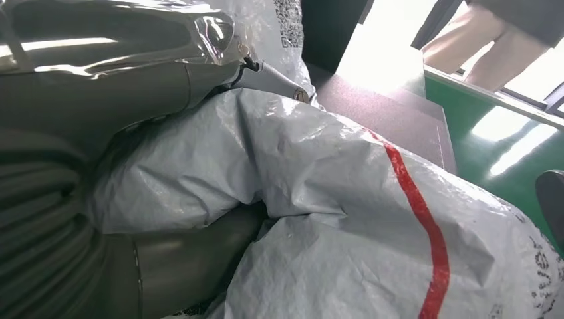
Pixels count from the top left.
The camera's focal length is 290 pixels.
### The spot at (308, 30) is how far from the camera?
about 0.29 m

